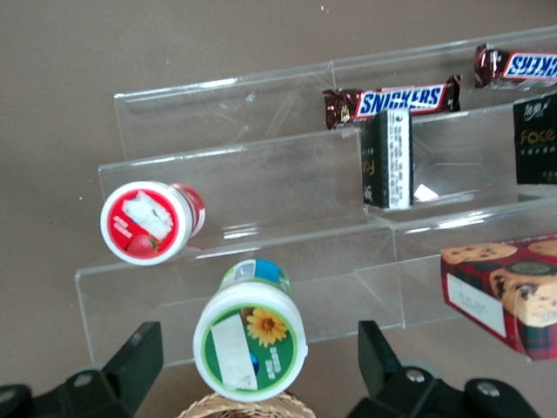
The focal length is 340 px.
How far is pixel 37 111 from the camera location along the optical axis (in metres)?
0.367

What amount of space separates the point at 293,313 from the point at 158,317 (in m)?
0.130

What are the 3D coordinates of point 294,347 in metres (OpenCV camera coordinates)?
(0.006, 0.066, 0.159)

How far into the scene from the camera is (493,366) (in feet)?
1.341

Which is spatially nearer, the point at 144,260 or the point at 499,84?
the point at 144,260

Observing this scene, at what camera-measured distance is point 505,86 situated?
365 mm

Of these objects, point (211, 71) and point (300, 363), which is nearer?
point (300, 363)

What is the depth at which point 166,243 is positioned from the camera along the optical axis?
0.214 metres

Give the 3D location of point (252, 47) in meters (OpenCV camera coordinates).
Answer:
(-0.033, -0.181, 0.373)

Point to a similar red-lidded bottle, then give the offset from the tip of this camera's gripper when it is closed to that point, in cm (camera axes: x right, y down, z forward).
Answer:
(147, 222), offset (-7.6, -4.5, 5.7)

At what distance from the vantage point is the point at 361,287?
24.6 cm

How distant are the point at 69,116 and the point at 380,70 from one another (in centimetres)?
35.4

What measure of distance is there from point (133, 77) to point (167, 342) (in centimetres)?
28.6

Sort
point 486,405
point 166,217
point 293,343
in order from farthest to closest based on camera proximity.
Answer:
1. point 166,217
2. point 293,343
3. point 486,405

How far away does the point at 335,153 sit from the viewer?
14.47 inches

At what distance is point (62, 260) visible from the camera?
1.240 ft

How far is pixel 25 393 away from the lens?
0.094 metres

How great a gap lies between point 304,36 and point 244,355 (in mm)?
345
